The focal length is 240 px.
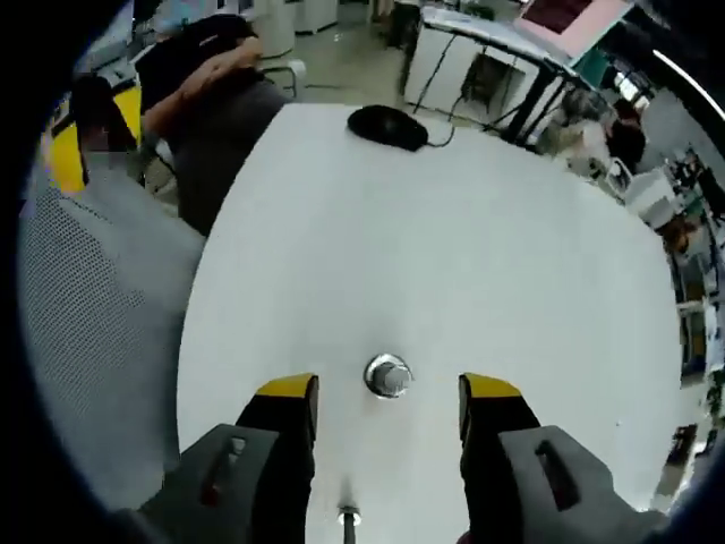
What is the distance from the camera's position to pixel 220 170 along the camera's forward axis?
1.770 feet

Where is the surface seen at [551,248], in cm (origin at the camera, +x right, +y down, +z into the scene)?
(23.9, -3.0, 26.7)

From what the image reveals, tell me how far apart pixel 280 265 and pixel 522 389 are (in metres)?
0.282

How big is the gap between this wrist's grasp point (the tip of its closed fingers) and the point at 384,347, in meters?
0.077

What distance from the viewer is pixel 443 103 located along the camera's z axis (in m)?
1.490

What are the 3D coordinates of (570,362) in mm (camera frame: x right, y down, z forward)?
(241, 115, 210)

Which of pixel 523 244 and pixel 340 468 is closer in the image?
pixel 340 468

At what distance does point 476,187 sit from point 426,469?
33.1cm

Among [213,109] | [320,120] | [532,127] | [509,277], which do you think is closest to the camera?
[509,277]

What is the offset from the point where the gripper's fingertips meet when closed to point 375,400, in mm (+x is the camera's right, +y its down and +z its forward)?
(-13, 57, 58)

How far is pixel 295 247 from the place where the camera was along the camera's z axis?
229 millimetres

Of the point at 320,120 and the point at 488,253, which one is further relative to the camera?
the point at 320,120

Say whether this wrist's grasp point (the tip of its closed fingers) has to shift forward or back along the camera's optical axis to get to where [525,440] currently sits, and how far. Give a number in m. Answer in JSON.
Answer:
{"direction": "back", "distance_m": 0.077}

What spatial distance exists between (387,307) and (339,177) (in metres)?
0.162

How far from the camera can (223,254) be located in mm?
219

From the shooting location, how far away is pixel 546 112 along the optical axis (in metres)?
1.156

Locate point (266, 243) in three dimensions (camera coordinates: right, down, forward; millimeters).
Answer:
(-115, -28, 228)

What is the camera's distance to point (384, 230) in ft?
0.806

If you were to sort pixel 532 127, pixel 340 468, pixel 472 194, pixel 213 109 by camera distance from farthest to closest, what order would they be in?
pixel 532 127
pixel 213 109
pixel 472 194
pixel 340 468

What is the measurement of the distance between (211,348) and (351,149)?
28.8 centimetres

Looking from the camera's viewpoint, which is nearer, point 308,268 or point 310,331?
point 310,331

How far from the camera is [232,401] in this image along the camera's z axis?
0.167 meters

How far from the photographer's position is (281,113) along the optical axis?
30.9 centimetres

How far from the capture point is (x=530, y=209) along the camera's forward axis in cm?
28.7

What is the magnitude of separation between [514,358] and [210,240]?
35.8 cm

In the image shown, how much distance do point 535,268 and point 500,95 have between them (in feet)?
7.007

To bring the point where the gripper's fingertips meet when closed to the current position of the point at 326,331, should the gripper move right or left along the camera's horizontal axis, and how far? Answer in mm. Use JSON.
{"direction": "left", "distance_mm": 57}
